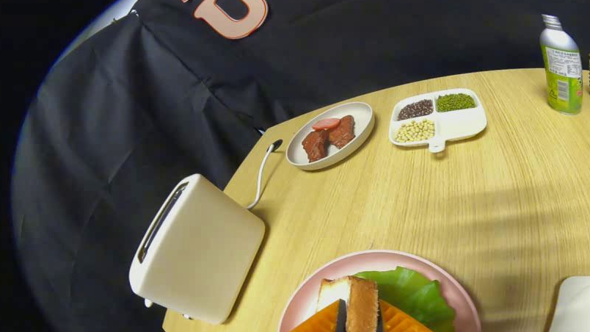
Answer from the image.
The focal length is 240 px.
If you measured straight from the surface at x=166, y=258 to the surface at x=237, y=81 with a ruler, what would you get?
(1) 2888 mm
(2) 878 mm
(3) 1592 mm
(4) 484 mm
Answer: 2
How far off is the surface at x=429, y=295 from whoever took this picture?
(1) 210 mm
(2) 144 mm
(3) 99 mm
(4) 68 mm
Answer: 2
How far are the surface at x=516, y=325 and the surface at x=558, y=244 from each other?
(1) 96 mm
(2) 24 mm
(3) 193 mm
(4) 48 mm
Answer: 1
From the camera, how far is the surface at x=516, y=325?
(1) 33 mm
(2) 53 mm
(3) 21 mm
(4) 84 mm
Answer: 4
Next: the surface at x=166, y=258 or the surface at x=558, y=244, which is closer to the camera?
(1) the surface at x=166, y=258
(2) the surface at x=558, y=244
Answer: 2
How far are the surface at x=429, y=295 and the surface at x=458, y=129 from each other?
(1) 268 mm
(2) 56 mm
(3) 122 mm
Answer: 1
